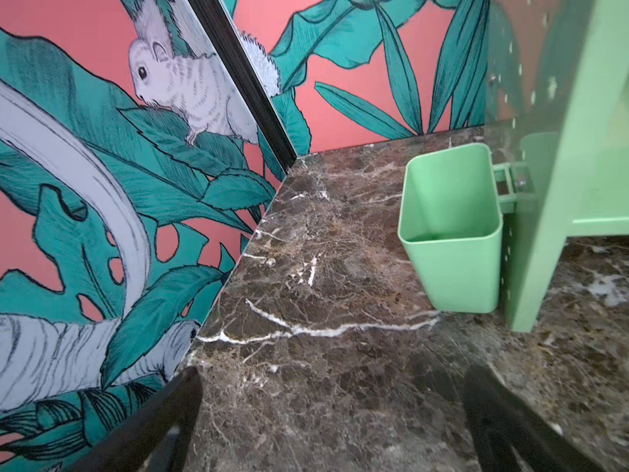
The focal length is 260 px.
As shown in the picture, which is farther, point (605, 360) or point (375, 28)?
point (375, 28)

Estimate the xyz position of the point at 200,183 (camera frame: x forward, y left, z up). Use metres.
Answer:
(0.414, 0.172, 0.075)

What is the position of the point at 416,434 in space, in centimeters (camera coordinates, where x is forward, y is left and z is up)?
(19.3, -7.5, -13.5)

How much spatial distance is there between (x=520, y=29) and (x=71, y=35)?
0.405 metres

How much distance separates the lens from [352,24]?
370mm

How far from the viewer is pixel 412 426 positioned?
19.7 centimetres

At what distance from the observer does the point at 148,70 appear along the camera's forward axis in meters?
0.353

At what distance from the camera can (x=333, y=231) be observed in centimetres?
35.9

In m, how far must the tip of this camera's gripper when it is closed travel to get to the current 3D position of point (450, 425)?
0.151

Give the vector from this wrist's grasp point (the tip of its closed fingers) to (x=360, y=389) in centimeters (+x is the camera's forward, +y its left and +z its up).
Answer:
(13.2, -3.5, -7.3)

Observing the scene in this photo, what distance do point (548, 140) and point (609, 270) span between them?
0.185 metres

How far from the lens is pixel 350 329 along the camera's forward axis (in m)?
0.264

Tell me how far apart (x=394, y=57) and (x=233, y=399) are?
0.457 meters

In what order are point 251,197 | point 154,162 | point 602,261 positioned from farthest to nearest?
point 251,197, point 154,162, point 602,261

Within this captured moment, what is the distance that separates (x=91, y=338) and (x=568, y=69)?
1.375 feet

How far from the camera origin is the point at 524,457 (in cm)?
6.6

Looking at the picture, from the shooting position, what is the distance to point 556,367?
0.590 feet

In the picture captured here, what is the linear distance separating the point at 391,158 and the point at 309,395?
12.58 inches

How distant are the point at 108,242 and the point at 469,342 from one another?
0.381 meters

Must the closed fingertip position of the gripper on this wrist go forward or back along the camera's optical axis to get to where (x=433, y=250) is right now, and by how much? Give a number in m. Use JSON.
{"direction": "forward", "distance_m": 0.072}

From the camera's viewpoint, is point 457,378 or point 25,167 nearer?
point 457,378

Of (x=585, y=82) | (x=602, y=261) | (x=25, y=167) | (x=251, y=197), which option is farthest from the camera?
(x=251, y=197)

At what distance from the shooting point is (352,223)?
35.4 cm

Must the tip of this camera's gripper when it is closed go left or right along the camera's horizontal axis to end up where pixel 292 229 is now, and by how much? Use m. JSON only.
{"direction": "left", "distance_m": 0.037}

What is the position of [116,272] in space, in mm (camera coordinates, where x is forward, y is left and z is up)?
(322, 227, -39)

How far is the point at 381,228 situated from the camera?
32.8 centimetres

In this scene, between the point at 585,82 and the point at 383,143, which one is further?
the point at 383,143
